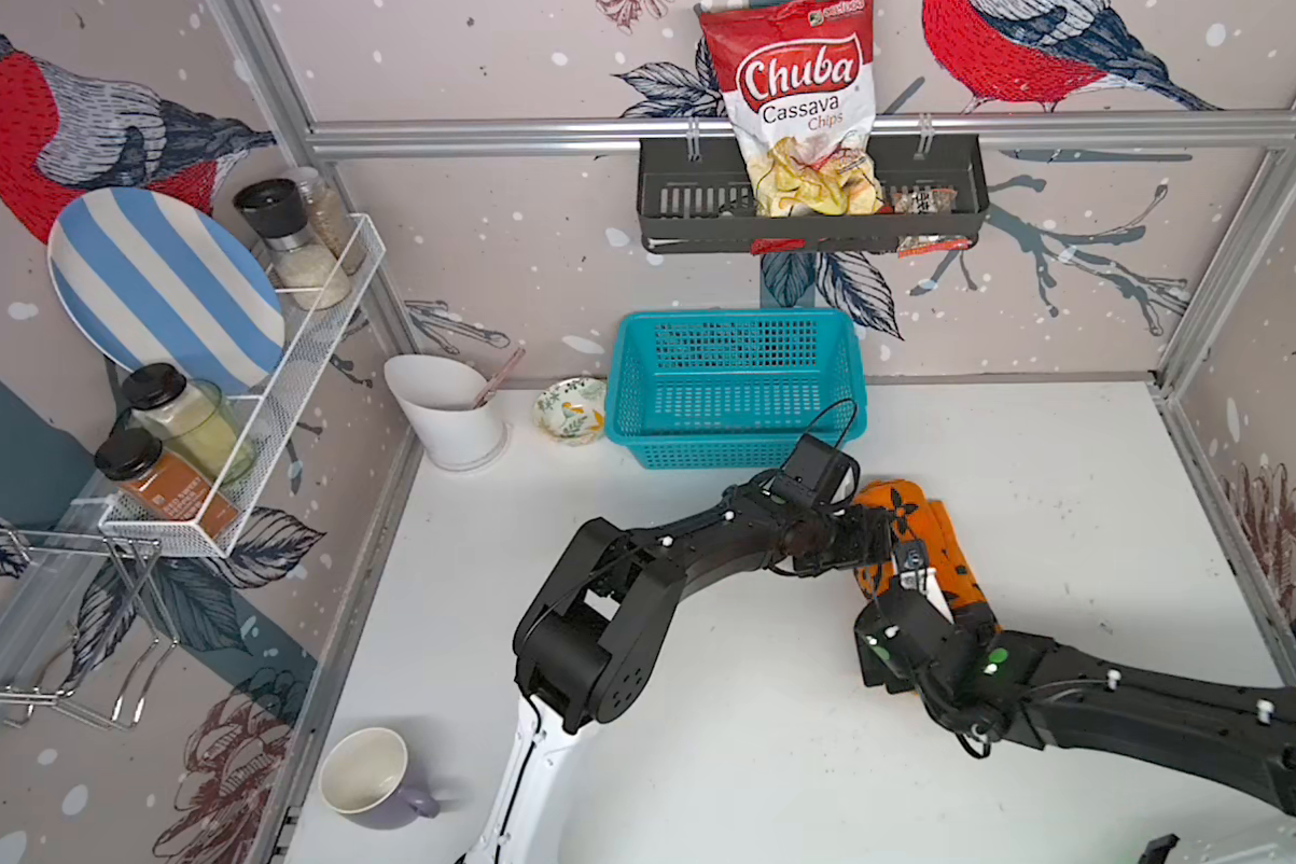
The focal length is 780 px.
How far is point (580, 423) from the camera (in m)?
1.17
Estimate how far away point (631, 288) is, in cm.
117.2
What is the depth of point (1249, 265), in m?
1.08
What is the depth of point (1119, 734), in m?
0.54
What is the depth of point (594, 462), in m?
1.14
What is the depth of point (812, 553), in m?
0.88
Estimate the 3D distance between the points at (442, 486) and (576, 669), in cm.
65.4
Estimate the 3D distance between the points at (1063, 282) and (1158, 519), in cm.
37.7
